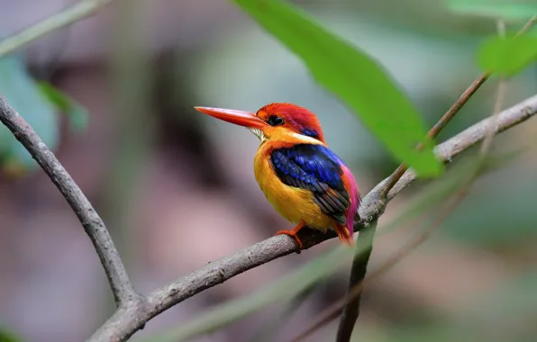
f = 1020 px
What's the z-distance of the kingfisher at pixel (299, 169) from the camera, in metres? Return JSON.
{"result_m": 0.518}
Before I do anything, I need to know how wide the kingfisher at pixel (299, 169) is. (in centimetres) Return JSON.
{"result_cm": 4.1}
